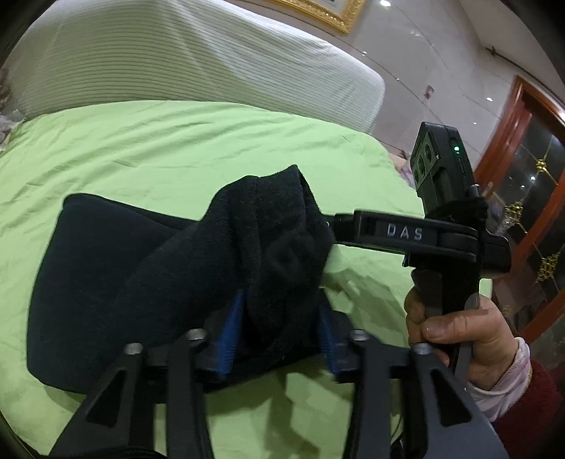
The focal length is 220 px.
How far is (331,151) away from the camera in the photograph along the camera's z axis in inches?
20.47

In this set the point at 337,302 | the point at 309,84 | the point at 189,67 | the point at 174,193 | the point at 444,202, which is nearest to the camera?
the point at 444,202

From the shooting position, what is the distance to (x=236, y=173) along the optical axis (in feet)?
1.068

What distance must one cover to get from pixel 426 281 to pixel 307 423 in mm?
148

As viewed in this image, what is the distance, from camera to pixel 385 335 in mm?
206

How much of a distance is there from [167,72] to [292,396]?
23.94 inches

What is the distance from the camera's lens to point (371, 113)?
0.724m

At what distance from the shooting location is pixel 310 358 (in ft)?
0.559

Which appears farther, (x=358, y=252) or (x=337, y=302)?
(x=358, y=252)

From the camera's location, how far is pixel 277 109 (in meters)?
0.557

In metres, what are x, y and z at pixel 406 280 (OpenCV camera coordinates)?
(0.189, 0.064, 0.277)

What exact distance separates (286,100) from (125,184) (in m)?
0.511

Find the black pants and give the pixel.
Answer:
(148,279)

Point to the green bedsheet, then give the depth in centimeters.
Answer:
(177,148), 32.1 centimeters

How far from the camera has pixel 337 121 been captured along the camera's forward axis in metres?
0.678

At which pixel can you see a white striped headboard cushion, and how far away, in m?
(198,60), 0.359 m

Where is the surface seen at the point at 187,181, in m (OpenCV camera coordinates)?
(-0.129, -0.079, 0.282)

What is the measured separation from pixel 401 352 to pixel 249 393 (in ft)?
0.416

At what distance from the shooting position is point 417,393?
0.044 m

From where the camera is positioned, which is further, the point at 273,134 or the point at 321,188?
the point at 273,134
